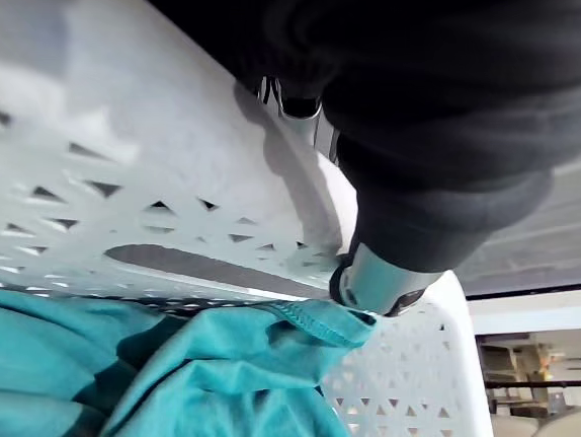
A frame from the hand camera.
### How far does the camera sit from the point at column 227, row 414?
15.6 cm.

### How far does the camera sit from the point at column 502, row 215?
6.0 cm.

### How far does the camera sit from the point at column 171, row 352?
14.7 cm.

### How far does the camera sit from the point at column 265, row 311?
16.3 cm.

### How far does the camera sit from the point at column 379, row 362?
17.4 cm.

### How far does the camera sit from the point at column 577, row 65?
3.9 cm.

